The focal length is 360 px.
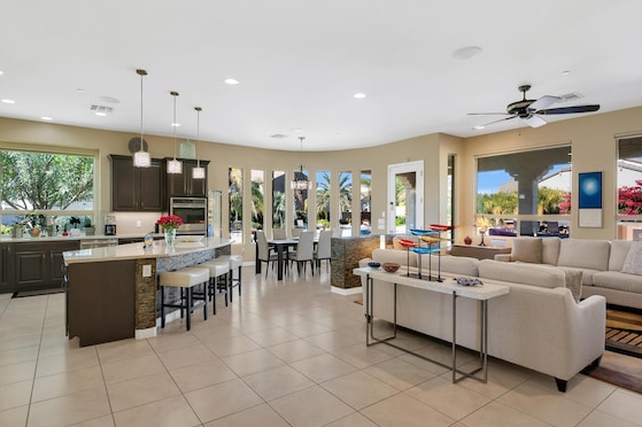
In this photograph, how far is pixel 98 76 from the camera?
4269mm

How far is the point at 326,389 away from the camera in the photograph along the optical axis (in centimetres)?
276

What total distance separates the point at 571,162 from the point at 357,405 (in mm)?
6440

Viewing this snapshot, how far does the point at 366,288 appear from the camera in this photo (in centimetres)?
422

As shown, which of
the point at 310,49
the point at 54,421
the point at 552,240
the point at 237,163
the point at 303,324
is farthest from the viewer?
the point at 237,163

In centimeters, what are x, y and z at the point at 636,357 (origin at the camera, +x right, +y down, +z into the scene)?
(294, 135, 342)

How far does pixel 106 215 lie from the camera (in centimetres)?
685

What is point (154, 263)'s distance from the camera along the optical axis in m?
3.93

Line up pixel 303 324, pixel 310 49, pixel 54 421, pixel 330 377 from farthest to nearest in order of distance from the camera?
pixel 303 324
pixel 310 49
pixel 330 377
pixel 54 421

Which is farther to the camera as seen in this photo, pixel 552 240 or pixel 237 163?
pixel 237 163

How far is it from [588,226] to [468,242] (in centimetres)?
205

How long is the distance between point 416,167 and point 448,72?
3.81m

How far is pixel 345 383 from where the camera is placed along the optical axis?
9.35 ft

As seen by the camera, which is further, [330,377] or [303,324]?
[303,324]

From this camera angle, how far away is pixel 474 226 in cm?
810

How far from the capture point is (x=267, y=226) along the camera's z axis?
932 centimetres

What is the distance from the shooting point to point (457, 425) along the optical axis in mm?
2323

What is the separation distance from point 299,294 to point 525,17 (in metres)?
4.63

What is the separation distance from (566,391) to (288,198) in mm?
7638

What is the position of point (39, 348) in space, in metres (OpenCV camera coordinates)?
(-2.85, 1.37, 3.51)

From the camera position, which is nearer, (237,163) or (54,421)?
(54,421)

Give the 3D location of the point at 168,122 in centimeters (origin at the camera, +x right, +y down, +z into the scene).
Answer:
(-281, -168, 646)

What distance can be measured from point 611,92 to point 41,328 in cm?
805
